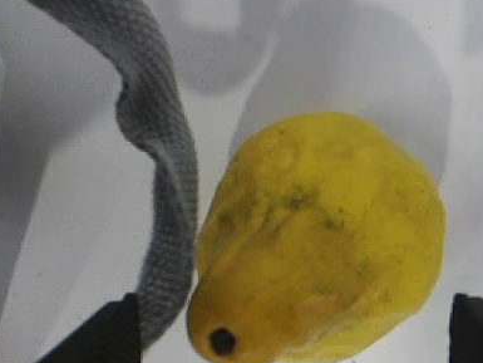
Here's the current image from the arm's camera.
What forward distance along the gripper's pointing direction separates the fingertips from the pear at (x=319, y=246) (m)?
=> 0.036 meters.
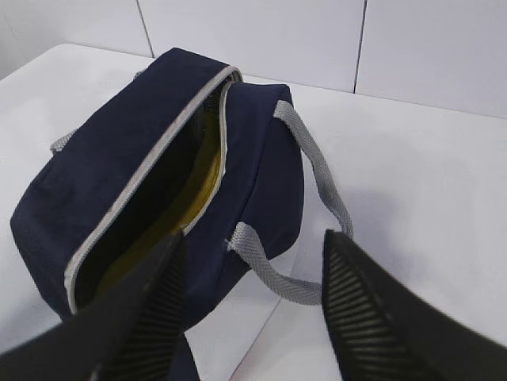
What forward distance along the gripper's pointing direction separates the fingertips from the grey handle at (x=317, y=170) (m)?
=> 0.185 meters.
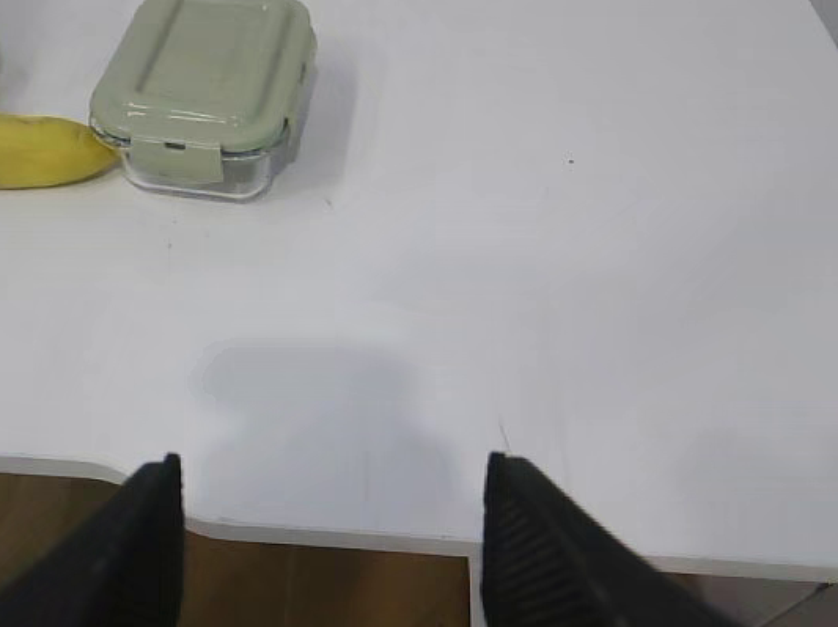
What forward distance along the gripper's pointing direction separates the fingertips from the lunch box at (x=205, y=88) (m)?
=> 0.317 meters.
